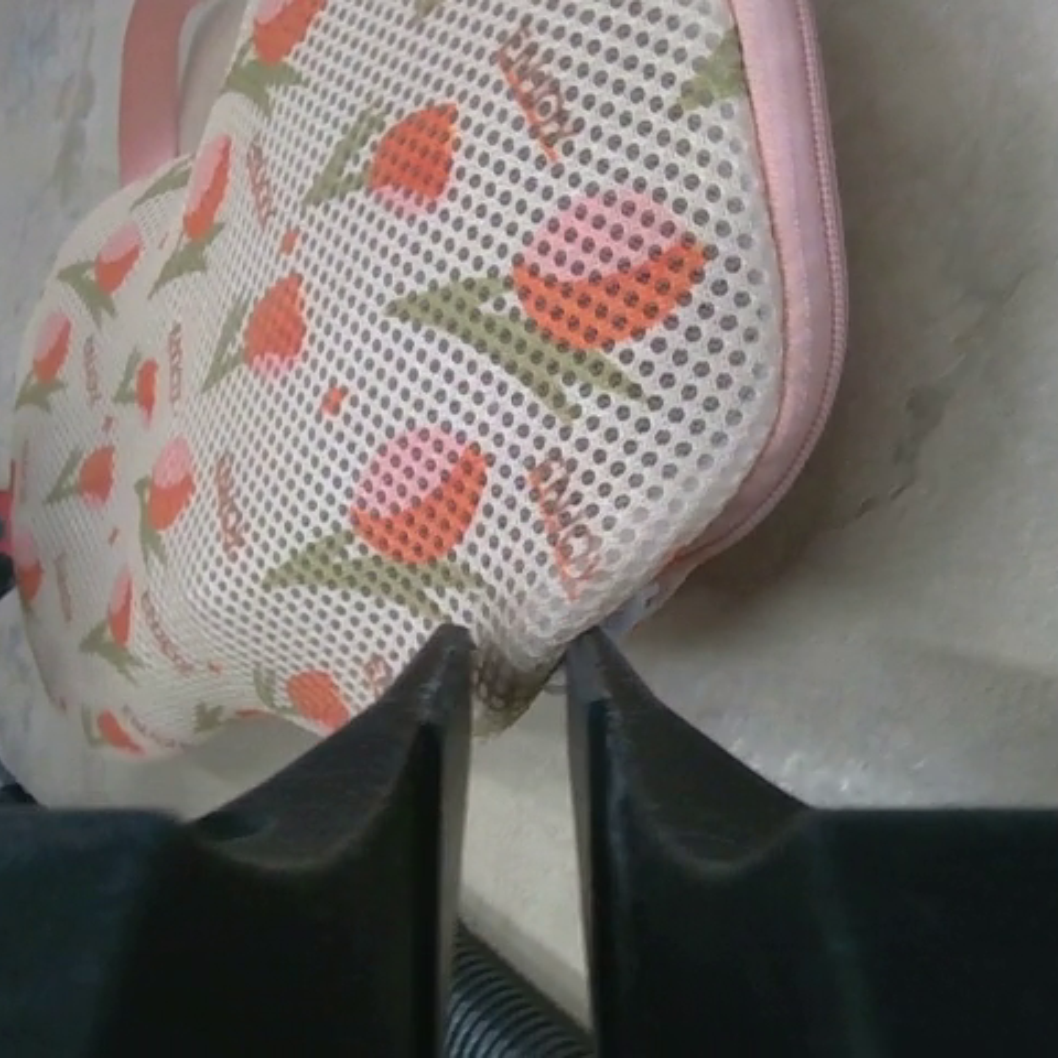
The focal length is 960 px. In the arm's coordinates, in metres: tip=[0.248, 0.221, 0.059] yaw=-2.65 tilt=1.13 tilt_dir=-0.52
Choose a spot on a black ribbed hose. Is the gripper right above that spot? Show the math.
Black ribbed hose: pixel (505, 1019)
Where the gripper would land: (516, 642)
Gap right in the picture ≈ -0.042 m
Gap up in the picture ≈ -0.089 m
Picture right, in the arm's axes = (cos(yaw), sin(yaw)) = (cos(-2.65), sin(-2.65)) = (-0.882, -0.472)
Picture up, in the arm's axes = (-sin(yaw), cos(yaw)) = (0.472, -0.882)
Move = gap right × picture right + gap up × picture up = -0.042 × (-0.882, -0.472) + (-0.089) × (0.472, -0.882) = (-0.005, 0.098) m
Target = tip + move = (0.248, 0.221) + (-0.005, 0.098) = (0.243, 0.319) m
Length of the move = √((-0.005)² + 0.098²) = 0.098 m
Lined up (within 0.02 m)? 0.098 ≥ 0.02, so no
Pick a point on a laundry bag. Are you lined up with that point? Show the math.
Laundry bag: pixel (435, 342)
Where the gripper would land: (516, 642)
Gap right in the picture ≈ -0.009 m
Gap up in the picture ≈ 0.047 m
Picture right, in the arm's axes = (cos(yaw), sin(yaw)) = (cos(-2.65), sin(-2.65)) = (-0.882, -0.472)
Picture up, in the arm's axes = (-sin(yaw), cos(yaw)) = (0.472, -0.882)
Move = gap right × picture right + gap up × picture up = -0.009 × (-0.882, -0.472) + 0.047 × (0.472, -0.882) = (0.030, -0.037) m
Target = tip + move = (0.248, 0.221) + (0.030, -0.037) = (0.278, 0.184) m
Length of the move = √(0.030² + (-0.037)²) = 0.048 m
Lined up (within 0.02 m)? 0.048 ≥ 0.02, so no
